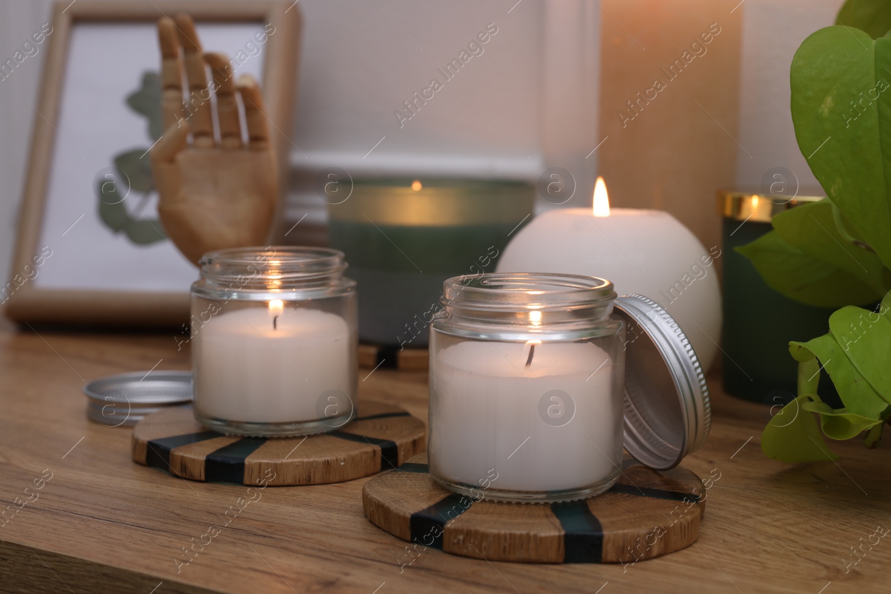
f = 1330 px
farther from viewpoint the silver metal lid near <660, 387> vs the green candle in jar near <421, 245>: The green candle in jar
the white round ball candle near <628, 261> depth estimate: 51.2 centimeters
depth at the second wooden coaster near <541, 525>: 39.3 centimeters
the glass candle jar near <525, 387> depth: 40.3 centimeters
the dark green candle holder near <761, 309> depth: 55.0 centimeters
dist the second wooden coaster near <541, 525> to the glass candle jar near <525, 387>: 4.2 centimeters
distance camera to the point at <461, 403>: 41.2 centimeters
